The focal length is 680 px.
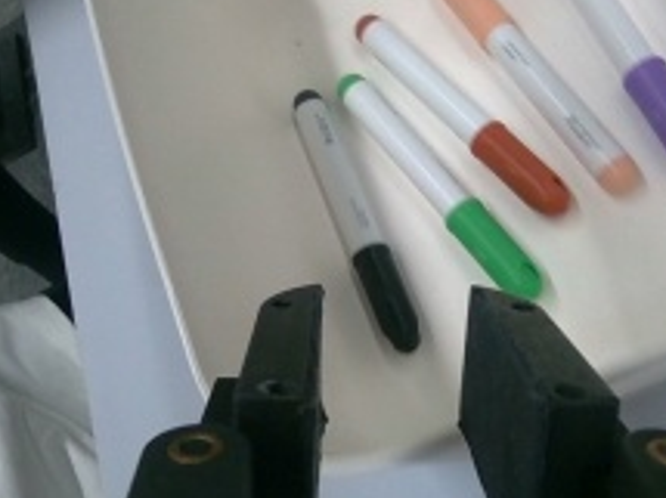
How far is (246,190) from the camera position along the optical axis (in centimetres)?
24.1

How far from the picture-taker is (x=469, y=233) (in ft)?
0.884

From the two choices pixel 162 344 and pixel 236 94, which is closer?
pixel 236 94

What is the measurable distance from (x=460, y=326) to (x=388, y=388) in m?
0.038

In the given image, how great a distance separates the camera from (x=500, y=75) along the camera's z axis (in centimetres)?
29.8

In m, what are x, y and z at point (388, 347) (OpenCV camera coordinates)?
(0.023, 0.041, 0.275)

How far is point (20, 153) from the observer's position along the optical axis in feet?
4.472

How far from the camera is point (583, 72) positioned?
0.286m

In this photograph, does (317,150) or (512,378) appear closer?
(512,378)

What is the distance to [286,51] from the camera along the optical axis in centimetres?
33.5

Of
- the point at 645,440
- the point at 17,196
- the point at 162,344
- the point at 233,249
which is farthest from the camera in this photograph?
the point at 17,196

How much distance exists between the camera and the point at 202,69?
254 mm

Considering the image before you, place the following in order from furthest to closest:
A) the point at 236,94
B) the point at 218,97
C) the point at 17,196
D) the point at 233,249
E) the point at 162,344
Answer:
the point at 17,196, the point at 162,344, the point at 236,94, the point at 218,97, the point at 233,249

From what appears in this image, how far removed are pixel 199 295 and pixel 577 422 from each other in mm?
107

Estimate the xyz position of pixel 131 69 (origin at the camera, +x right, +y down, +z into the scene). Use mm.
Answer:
(-57, -51, 195)

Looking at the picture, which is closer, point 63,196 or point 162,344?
point 162,344

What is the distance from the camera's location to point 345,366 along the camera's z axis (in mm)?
257

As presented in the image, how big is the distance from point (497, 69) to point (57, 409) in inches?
13.30

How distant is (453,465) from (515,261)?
0.276 feet

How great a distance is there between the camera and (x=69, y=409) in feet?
1.415

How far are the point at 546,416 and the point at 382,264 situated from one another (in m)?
0.203

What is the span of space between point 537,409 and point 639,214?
0.690 ft

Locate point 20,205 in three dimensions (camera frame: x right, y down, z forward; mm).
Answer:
(-265, -36, 571)
